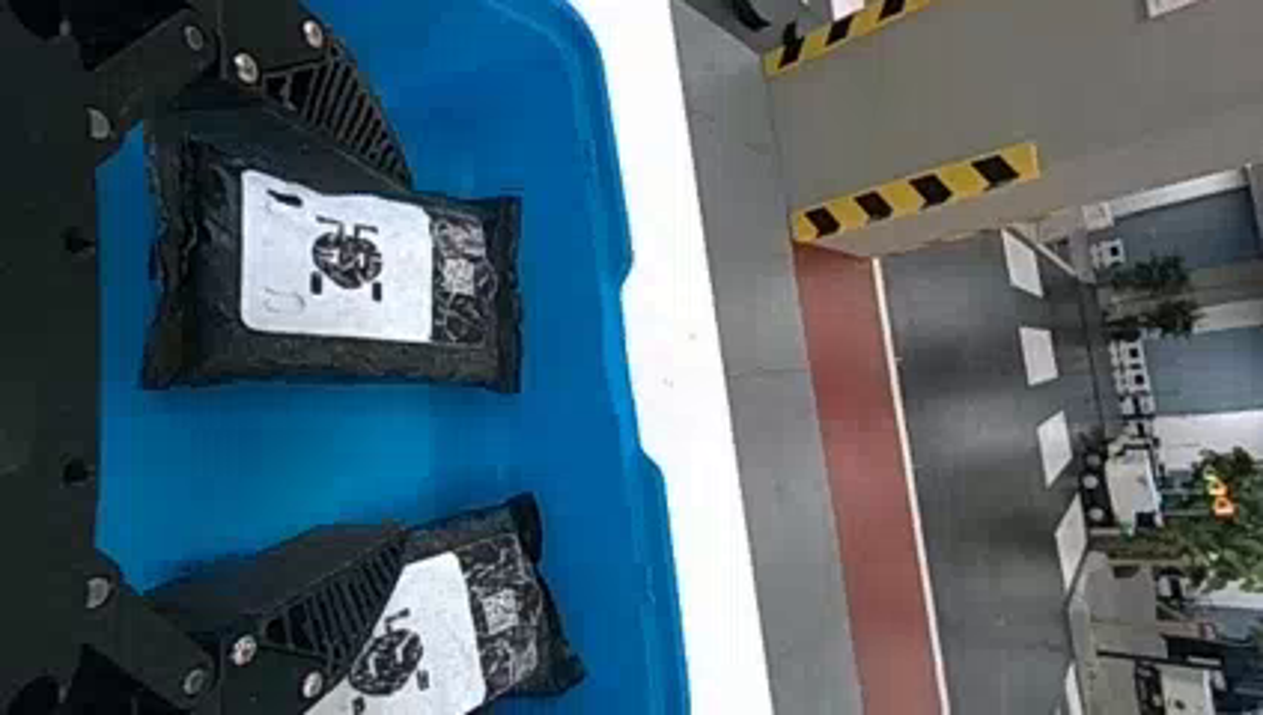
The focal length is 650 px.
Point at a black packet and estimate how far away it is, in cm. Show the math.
Location: (344, 314)
Opposite edges: (160, 242), (514, 245)
Apparent span = √((514 − 160)² + (245 − 242)²) = 354 px
Actual span ≈ 13.0 cm
Distance from the camera = focal length × actual span ÷ apparent span = 650 × 13.0 ÷ 354 = 23.9 cm
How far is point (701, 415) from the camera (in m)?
0.440
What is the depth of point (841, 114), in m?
2.218
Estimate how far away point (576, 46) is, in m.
0.284
